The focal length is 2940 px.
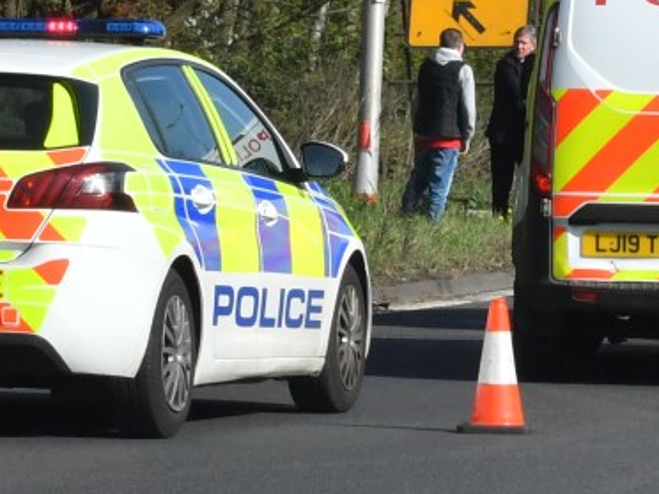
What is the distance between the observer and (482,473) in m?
10.2

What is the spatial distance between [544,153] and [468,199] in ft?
44.4

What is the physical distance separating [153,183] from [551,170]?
3.38 metres

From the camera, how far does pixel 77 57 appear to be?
1107cm

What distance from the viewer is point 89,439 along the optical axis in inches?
434

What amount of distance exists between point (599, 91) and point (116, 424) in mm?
3368

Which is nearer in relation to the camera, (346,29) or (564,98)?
(564,98)

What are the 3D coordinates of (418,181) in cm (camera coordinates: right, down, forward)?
(75, -55, 2452)

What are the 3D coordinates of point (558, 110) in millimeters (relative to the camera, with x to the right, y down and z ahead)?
(1061, -631, 13595)

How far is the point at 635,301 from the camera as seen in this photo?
44.7ft

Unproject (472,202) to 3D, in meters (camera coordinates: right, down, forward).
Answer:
(1.32, -0.41, 27.28)

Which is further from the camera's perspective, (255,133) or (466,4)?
(466,4)

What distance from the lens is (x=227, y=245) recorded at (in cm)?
1137

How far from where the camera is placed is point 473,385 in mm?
13870

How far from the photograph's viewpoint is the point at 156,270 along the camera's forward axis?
1063 cm

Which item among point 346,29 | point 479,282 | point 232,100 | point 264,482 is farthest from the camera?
point 346,29

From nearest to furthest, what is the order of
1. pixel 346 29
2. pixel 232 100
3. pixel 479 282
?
pixel 232 100, pixel 479 282, pixel 346 29

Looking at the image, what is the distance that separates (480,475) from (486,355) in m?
1.43

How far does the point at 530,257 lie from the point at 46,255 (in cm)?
389

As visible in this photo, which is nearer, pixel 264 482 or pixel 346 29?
pixel 264 482

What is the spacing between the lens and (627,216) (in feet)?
44.6

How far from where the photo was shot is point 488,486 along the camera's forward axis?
9.79 meters

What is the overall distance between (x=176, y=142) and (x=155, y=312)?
92 centimetres
